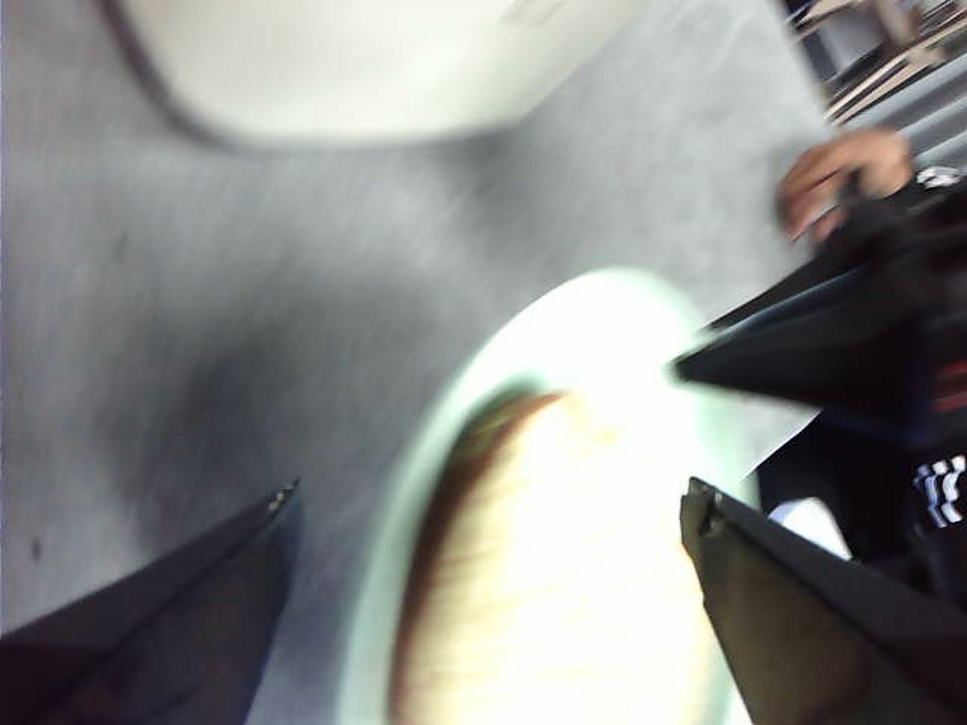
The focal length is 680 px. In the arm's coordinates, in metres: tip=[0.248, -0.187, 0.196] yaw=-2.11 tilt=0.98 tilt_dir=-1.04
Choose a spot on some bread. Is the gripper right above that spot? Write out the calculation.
Bread: pixel (561, 603)
Where the gripper would land: (455, 516)
Gap right in the image ≈ 0.033 m
Gap up in the image ≈ -0.015 m
Image right, in the arm's axes = (cos(yaw), sin(yaw)) = (cos(-2.11), sin(-2.11)) = (-0.513, -0.858)
Image up, in the arm's axes = (-sin(yaw), cos(yaw)) = (0.858, -0.513)
Move = gap right · image right + gap up · image up = 0.033 · (-0.513, -0.858) + (-0.015) · (0.858, -0.513) = (-0.030, -0.021) m
Target = tip + move = (0.248, -0.187) + (-0.030, -0.021) = (0.218, -0.208) m
Distance to move = √((-0.030)² + (-0.021)²) = 0.037 m
Lined up (within 0.02 m)? 0.037 ≥ 0.02, so no
